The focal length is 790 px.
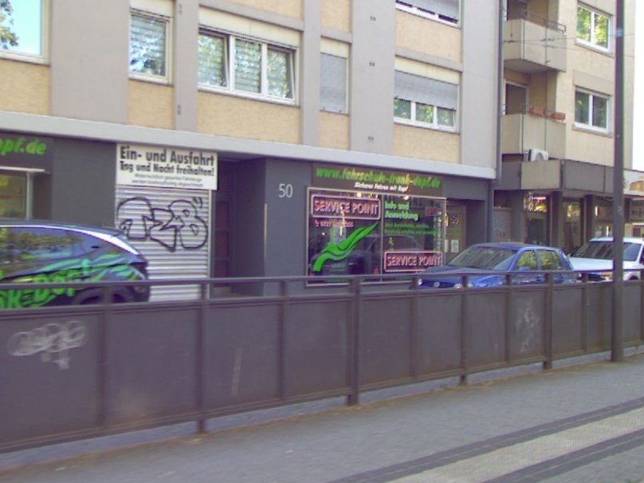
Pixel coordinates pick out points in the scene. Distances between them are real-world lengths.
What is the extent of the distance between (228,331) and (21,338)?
55.7 inches

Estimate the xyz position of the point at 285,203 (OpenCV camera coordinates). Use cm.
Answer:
(-84, -81, 1773)

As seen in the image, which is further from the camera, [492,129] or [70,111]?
[492,129]

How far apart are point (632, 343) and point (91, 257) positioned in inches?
254

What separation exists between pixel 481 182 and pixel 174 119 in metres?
10.8

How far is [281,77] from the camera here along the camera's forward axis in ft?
58.7

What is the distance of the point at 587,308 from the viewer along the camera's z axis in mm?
8497

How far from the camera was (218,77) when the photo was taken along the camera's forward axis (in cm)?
1663

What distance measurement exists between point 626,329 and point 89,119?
9.54 m

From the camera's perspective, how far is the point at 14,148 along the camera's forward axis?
13120mm

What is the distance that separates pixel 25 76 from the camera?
43.4 ft

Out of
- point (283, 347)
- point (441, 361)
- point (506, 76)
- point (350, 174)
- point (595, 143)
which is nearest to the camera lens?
point (283, 347)

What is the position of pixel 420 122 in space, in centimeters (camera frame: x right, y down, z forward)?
(253, -299, 2097)

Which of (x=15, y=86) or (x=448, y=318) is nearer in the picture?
(x=448, y=318)

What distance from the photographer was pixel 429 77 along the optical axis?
21.3 meters

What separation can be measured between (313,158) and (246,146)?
2.22 meters

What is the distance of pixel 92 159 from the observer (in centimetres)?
1428

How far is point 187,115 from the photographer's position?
15.6 meters

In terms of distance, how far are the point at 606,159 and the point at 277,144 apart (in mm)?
15134

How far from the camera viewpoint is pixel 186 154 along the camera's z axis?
51.6ft

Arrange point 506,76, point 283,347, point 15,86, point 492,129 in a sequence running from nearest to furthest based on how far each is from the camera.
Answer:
point 283,347 → point 15,86 → point 492,129 → point 506,76

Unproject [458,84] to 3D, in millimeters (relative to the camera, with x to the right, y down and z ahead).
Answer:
(3723, -4143, 22168)

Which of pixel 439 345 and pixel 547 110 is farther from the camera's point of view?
pixel 547 110
